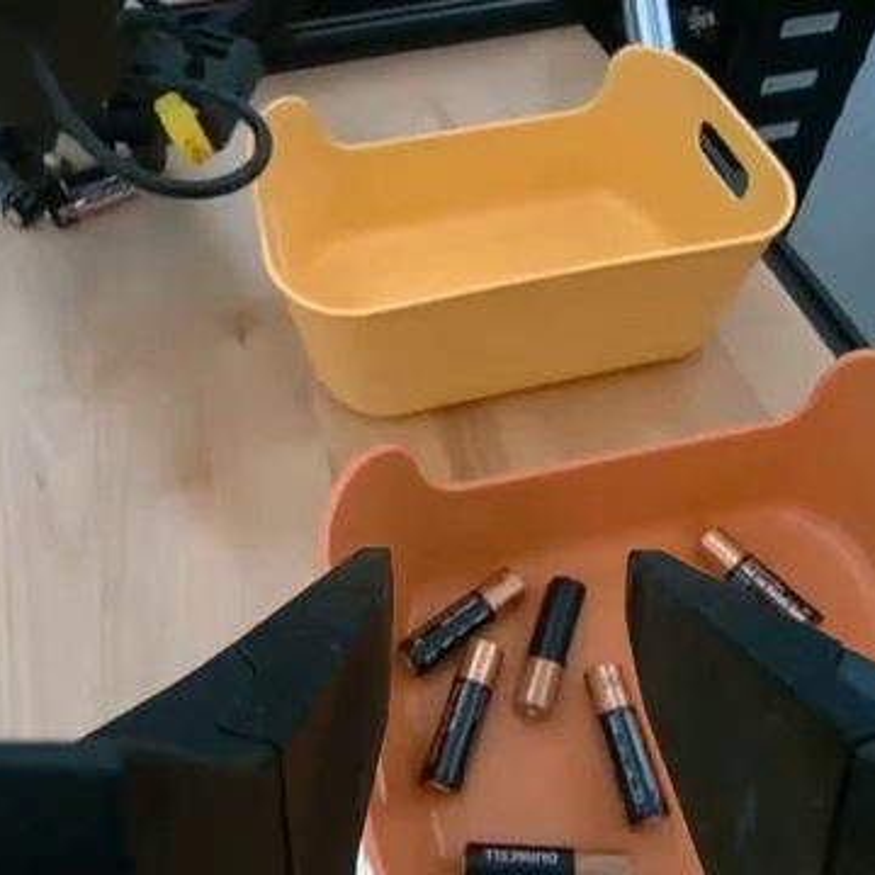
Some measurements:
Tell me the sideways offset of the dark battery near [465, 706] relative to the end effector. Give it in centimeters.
0.7 centimeters left
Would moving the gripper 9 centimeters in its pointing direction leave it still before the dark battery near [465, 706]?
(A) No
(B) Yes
(B) Yes
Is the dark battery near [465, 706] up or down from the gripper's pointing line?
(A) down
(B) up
(A) down
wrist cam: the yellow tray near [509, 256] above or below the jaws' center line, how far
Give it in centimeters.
0.9 centimeters up
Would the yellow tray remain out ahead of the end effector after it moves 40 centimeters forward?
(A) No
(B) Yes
(A) No
